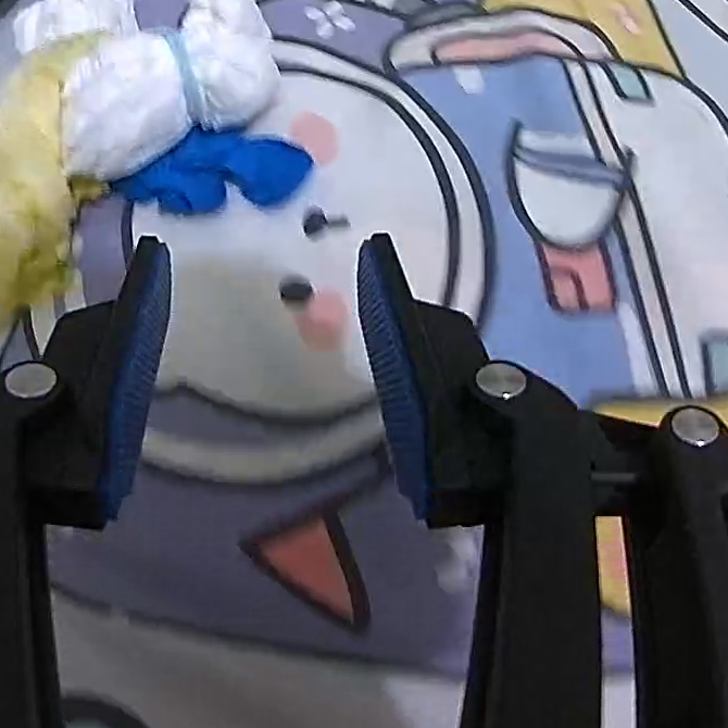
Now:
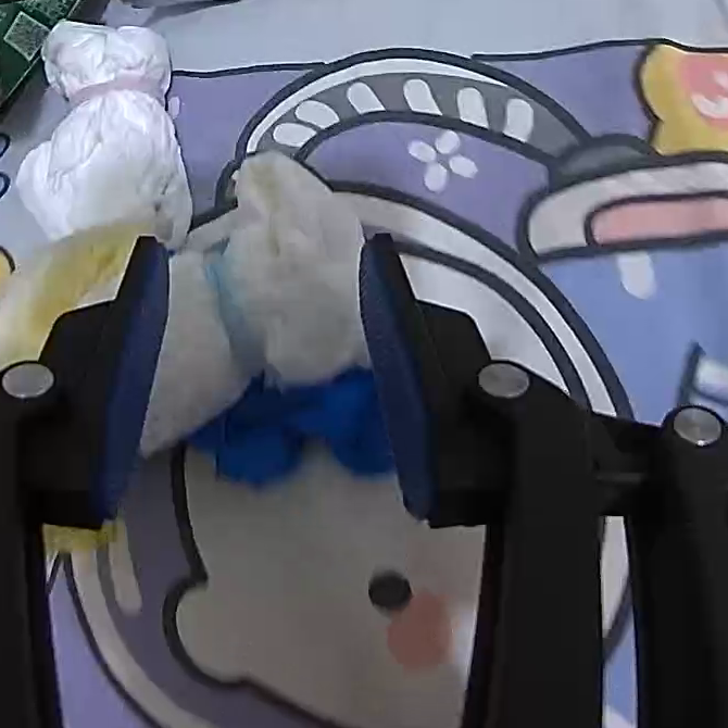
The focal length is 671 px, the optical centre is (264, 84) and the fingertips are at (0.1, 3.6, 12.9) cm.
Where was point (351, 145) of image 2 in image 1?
[264, 12]
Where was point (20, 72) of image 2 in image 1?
out of view
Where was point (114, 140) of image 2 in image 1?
[90, 1]
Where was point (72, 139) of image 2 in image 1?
out of view
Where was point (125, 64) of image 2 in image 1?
out of view
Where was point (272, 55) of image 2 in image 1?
out of view
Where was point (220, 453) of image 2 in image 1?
[163, 198]
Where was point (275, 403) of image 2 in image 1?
[210, 143]
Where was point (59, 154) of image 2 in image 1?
[48, 8]
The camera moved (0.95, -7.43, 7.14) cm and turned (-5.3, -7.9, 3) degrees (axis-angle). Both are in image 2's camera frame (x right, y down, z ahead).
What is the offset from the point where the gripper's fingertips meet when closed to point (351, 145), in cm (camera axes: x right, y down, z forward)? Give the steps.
Same point in image 1: (264, 12)
Lens distortion: small
Without the rotation = (264, 12) rotated by (5.3, 7.9, -3) degrees = (352, -55)
Shift in y = -55 - 145 = -200 px
Pixels from centre = -55 - 84 = -139 px
Depth = (focal length * move down - pixels from centre * move ahead) / shift = (671 * (-7.43) - (-139) * 7.14) / (-200) = (-4985.53 - (-992.46)) / (-200) = -3993.07 / (-200) = 20.0 cm
Right of the camera = (x - centre x) * depth / focal length = (351 - 264) * 20.0 / 671 = 2.6 cm
Down from the camera = (y - centre y) * depth / focal length = (145 - 84) * 20.0 / 671 = 1.8 cm
Offset = (right, down, depth) - fingertips = (2.6, 1.8, 20.0) - (0.1, 3.6, 12.9) = (2.5, -1.8, 7.1) cm
If I closed now, would that point be between the fingertips? no
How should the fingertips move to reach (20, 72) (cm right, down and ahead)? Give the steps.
Same point in image 1: out of view, so can't triangulate
Depth ~ 23.6 cm
Right of the camera ~ -9.0 cm
Down from the camera ~ -0.4 cm
Offset = (right, down, depth) - fingertips = (-9.0, -0.4, 23.6) - (0.1, 3.6, 12.9) = (-9.1, -4.0, 10.7) cm
If I closed now, would that point be between the fingertips? no
